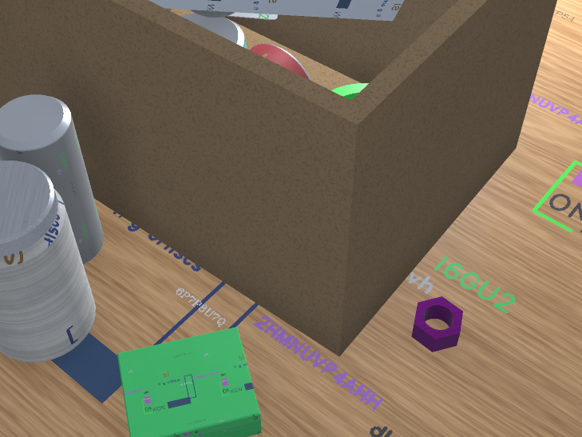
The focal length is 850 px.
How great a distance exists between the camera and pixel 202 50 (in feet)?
1.53

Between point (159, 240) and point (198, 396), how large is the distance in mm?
160

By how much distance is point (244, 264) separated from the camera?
23.39 inches

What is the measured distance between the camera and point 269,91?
1.482 ft

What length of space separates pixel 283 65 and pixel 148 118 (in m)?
0.16

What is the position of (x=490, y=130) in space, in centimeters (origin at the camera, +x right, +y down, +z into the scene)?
(14.9, -6.5, 63.1)

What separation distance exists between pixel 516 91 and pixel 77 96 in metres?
0.32

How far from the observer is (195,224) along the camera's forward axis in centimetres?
60.4

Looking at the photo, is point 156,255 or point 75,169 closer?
point 75,169

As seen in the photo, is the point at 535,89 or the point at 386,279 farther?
the point at 535,89

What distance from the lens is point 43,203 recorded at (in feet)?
1.67

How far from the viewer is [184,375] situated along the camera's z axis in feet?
1.80

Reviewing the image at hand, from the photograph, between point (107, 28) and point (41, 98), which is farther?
point (41, 98)

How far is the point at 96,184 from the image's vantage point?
66.8 centimetres

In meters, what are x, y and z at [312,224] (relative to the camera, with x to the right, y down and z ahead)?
(0.013, 0.004, 0.507)

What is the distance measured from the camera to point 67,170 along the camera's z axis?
56.9 centimetres

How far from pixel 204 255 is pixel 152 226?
0.05m
